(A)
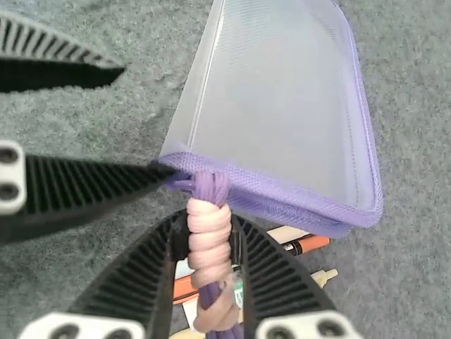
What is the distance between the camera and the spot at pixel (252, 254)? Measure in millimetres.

102 millimeters

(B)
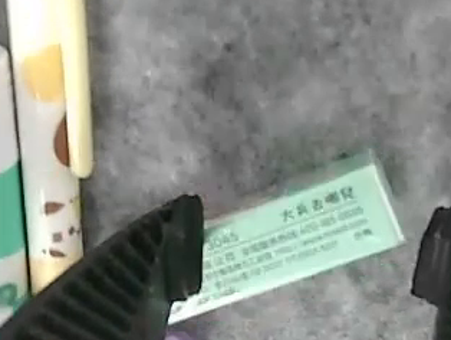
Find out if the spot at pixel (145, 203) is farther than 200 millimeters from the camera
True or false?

false

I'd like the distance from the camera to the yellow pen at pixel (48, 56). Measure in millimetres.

115 millimeters

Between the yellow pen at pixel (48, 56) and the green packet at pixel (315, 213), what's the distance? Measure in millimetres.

59 millimeters

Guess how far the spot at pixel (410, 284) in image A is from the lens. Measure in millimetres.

272 millimeters

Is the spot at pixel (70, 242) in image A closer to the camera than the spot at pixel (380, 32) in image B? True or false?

false

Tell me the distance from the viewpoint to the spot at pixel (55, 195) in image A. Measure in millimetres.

98 millimeters

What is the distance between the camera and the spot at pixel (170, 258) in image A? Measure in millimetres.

103 millimeters

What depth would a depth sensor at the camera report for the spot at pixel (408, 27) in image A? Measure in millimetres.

308 millimeters

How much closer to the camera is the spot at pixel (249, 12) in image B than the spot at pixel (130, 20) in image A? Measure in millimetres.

125 millimeters

